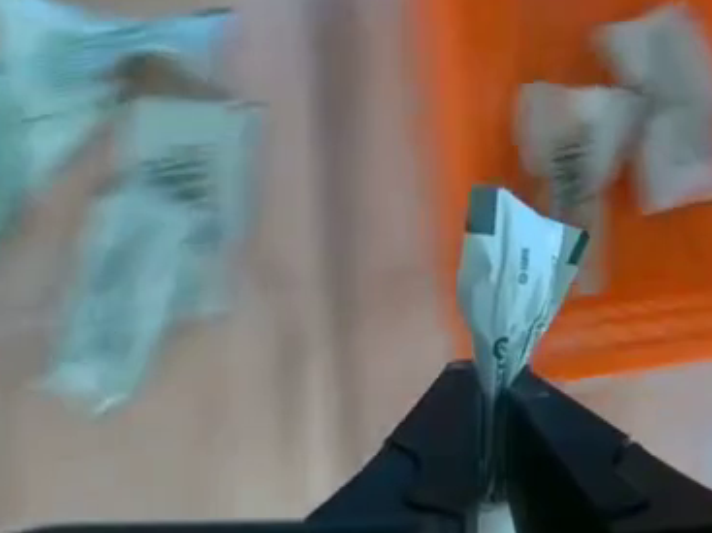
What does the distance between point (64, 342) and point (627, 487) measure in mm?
171

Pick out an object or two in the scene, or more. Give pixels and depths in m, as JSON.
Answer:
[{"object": "sachet", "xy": [497, 359], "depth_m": 0.093}]

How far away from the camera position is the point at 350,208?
194 millimetres

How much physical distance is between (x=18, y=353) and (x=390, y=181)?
0.393 feet

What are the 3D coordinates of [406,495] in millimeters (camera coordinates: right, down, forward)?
(5, 23, 62)

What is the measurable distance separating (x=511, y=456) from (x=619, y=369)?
59 millimetres

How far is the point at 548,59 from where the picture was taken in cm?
19.5

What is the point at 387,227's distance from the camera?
192 millimetres

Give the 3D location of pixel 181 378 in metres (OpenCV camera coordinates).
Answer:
(-0.050, 0.033, 0.190)

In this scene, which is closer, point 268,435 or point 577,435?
point 577,435

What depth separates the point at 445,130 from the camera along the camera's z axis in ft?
0.63

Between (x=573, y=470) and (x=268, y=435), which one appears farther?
(x=268, y=435)

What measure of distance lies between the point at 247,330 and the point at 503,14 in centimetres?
12.7

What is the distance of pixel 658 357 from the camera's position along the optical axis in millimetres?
134

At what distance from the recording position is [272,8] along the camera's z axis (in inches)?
8.04

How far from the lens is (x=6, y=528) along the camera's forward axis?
0.19 meters

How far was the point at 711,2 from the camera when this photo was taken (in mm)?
186

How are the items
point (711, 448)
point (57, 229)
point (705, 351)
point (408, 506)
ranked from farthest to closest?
point (57, 229) → point (711, 448) → point (705, 351) → point (408, 506)
